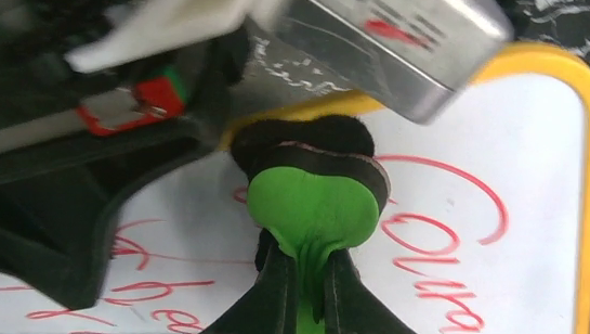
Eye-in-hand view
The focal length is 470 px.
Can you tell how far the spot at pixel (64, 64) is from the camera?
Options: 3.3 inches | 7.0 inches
3.3 inches
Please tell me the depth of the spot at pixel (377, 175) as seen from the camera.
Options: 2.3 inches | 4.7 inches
4.7 inches
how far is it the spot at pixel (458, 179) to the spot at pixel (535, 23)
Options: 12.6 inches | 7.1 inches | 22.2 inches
12.6 inches
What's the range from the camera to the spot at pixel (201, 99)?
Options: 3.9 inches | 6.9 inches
3.9 inches
